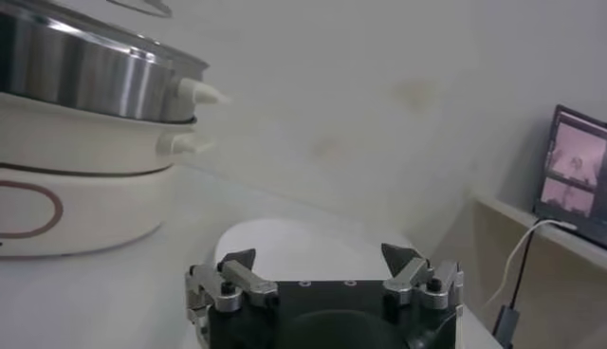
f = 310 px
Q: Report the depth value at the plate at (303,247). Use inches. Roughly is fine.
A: 19
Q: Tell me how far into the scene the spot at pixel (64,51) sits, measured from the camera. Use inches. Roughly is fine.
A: 10
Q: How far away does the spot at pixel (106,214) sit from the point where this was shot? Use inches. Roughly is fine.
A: 12
